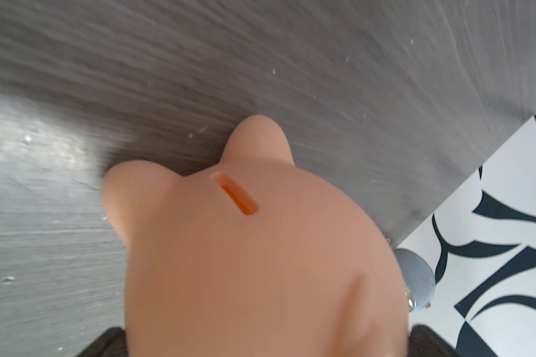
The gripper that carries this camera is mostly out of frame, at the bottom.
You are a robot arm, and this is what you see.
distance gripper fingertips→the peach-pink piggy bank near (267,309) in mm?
28 mm.
